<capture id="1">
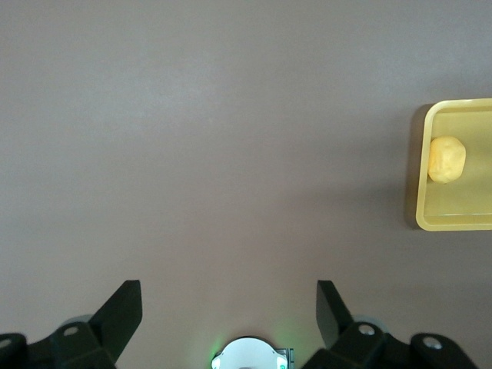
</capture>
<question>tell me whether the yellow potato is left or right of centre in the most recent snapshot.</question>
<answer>right</answer>
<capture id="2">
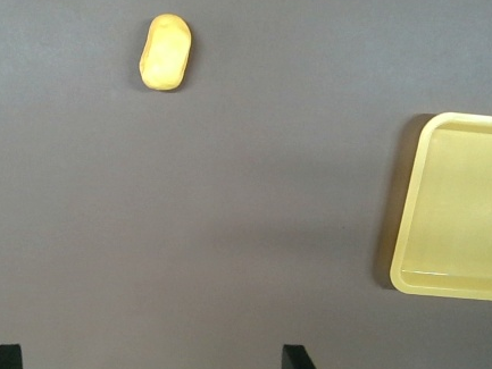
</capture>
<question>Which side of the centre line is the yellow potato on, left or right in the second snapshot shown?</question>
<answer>left</answer>
